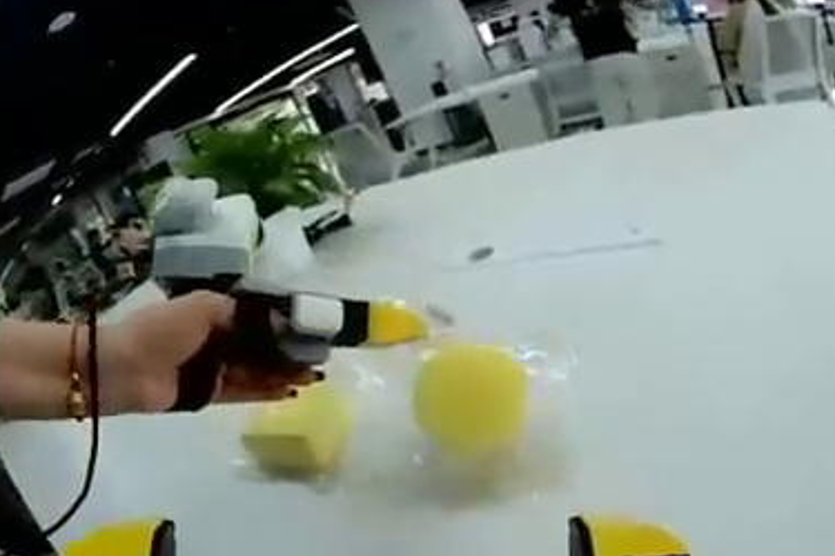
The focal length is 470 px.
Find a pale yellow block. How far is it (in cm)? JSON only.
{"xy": [297, 437], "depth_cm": 37.9}
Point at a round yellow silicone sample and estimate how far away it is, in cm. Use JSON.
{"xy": [470, 388], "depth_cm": 30.4}
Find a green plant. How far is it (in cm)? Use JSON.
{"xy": [272, 161], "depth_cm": 82.9}
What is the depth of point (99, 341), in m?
0.245
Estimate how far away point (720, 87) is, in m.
2.148
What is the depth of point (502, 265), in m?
0.577
